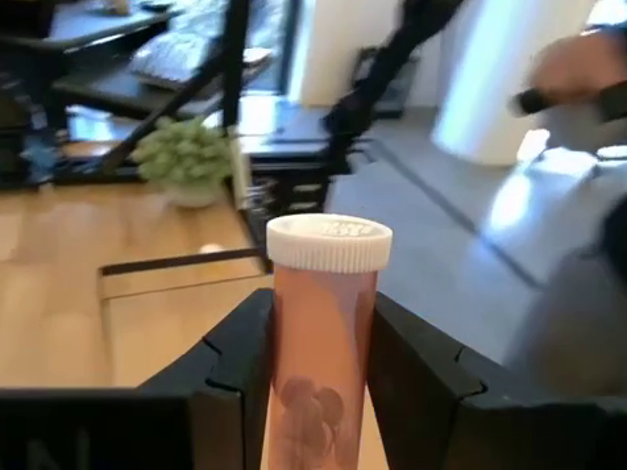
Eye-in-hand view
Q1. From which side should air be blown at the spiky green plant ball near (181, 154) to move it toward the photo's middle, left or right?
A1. left

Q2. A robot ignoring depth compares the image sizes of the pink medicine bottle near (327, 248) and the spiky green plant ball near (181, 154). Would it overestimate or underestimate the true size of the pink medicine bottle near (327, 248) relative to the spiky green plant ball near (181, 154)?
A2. overestimate

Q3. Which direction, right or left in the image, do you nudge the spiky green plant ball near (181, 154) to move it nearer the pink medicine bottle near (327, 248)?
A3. right

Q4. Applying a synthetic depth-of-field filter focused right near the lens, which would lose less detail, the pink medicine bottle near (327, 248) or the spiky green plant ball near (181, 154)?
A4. the pink medicine bottle

